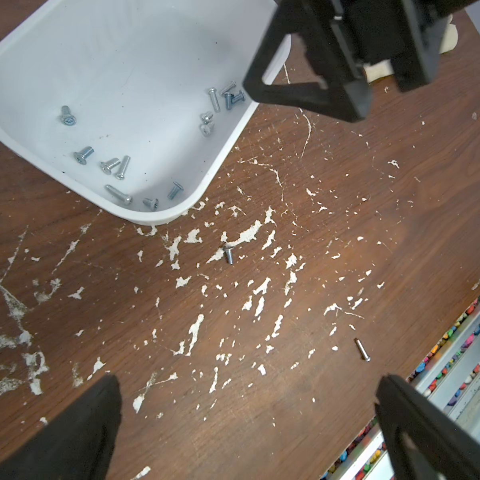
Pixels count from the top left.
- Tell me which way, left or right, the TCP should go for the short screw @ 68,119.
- left
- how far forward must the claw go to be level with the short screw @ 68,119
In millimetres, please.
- That'd be 195 millimetres.
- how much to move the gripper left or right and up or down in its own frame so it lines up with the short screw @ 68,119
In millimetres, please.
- Move 158 millimetres left and 68 millimetres up.
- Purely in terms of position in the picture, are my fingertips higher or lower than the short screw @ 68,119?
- In the picture, the fingertips appear lower than the short screw @ 68,119.
